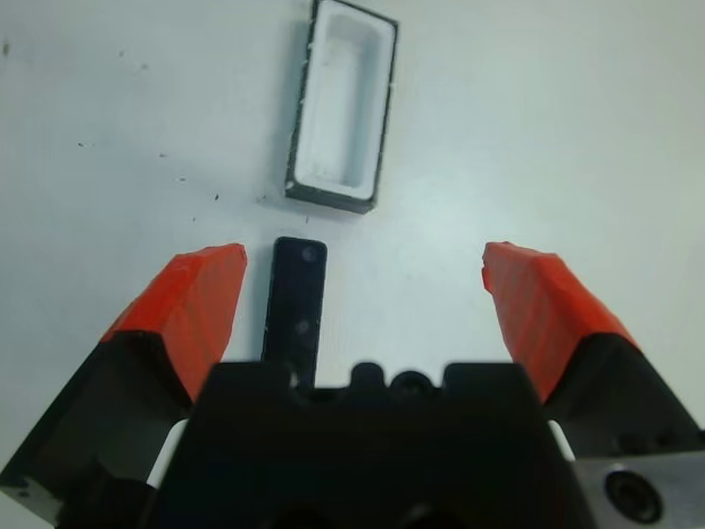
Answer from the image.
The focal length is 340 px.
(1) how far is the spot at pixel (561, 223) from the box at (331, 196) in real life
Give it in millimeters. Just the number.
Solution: 175
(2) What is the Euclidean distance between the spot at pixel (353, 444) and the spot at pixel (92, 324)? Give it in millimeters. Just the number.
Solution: 166
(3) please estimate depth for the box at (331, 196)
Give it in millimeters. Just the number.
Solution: 178
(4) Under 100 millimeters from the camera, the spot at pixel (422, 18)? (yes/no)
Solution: no
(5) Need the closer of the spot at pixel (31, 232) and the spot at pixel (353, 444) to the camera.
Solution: spot at pixel (353, 444)
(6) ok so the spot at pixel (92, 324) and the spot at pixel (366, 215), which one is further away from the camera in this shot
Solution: spot at pixel (366, 215)
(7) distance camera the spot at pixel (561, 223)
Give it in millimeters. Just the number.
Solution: 244
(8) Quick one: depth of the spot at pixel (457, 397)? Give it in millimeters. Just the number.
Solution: 54
